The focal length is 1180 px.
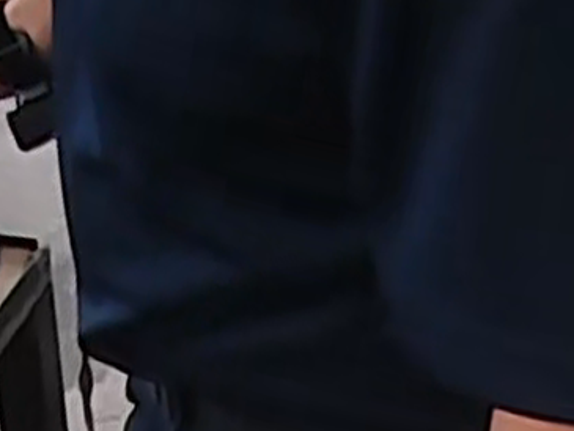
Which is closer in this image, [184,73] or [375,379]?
[184,73]

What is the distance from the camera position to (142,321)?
1.862 ft

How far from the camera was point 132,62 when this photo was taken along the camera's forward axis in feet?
1.54

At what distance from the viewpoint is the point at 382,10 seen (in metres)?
0.41

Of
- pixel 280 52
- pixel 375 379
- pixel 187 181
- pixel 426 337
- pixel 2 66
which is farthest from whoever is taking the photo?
pixel 2 66

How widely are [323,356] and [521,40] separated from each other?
19.2 centimetres

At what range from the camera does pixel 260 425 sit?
59.9 centimetres

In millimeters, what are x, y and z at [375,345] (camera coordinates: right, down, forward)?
(39, 58, 530)

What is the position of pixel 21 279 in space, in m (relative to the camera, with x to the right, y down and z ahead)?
(-0.229, 0.055, 1.001)

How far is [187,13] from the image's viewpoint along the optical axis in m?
0.43

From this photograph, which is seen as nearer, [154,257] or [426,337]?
[426,337]

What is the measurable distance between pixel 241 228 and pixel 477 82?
122 mm

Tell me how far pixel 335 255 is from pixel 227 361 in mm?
106

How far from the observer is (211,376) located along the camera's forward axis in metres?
0.58

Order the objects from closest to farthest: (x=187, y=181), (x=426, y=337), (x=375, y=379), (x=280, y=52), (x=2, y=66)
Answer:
(x=426, y=337) < (x=280, y=52) < (x=187, y=181) < (x=375, y=379) < (x=2, y=66)

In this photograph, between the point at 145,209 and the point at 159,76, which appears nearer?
the point at 159,76

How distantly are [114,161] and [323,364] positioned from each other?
13.6cm

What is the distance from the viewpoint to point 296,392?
22.46 inches

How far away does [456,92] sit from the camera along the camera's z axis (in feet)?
1.41

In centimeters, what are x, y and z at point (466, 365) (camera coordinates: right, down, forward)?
(5.6, 4.8, 38.2)

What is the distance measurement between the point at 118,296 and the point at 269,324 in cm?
7.5

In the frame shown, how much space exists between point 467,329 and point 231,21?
138mm

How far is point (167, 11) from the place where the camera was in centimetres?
43.7
